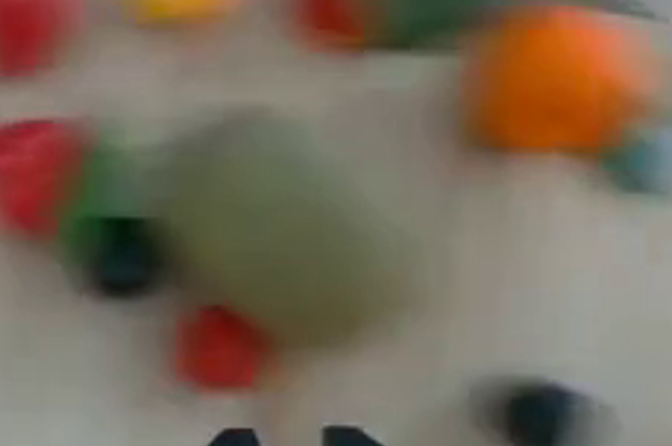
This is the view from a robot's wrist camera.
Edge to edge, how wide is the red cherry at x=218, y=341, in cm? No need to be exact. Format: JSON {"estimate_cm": 2}
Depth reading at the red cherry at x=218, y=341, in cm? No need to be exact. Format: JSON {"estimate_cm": 25}
